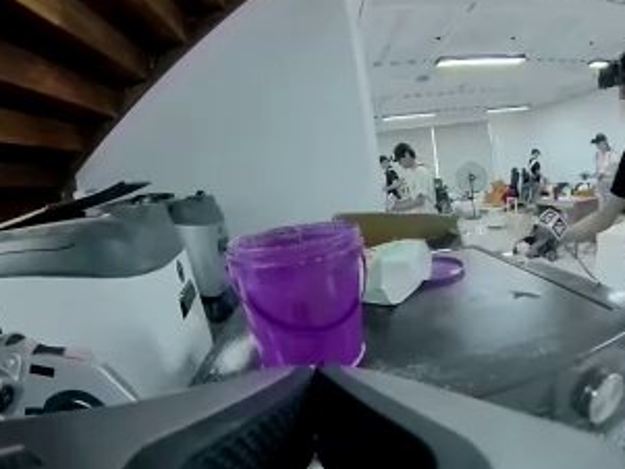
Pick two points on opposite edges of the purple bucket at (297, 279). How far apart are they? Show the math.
Physical size ≈ 13.5 cm
Edge pixels: (240, 296), (360, 293)
Apparent size = sqrt((360 - 240)^2 + (296 - 293)^2) = 120 px
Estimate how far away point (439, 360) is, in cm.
33.6
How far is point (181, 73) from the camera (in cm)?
152.6
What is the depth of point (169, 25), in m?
1.29
